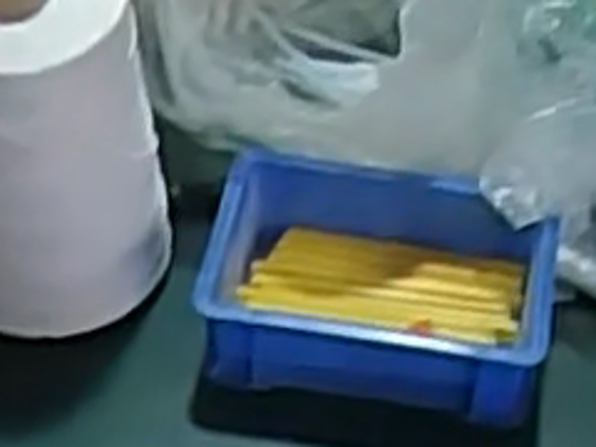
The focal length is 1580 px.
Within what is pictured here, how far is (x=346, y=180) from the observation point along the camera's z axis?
2.273ft

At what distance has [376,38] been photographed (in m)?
0.789

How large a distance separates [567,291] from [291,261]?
12.4cm

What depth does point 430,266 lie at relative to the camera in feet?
2.286

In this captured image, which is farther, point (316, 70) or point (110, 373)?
point (316, 70)

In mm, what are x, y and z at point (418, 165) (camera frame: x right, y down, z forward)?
(52, -25, 687)

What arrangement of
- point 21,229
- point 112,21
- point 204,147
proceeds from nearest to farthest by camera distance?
point 112,21 < point 21,229 < point 204,147

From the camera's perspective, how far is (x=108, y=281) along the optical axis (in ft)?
2.205

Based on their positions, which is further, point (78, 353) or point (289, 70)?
point (289, 70)

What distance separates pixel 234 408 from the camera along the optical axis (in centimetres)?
66.9

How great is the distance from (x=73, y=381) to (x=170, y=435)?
0.053m

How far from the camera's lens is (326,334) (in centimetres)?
64.2

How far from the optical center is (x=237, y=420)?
0.667 metres

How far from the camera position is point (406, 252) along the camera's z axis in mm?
702

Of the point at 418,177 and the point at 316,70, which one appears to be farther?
the point at 316,70

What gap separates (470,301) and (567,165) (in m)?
0.072

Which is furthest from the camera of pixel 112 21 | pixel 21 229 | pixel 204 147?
pixel 204 147

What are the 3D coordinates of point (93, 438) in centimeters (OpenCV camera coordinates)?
(-8.6, 9.1, 67.0)

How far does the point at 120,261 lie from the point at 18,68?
0.388 ft

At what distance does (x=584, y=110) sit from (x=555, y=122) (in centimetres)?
1.7

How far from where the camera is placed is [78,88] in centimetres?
59.1

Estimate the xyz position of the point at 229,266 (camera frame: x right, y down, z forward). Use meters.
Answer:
(-0.029, 0.019, 0.680)

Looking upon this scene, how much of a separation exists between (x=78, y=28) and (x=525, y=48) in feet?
0.710
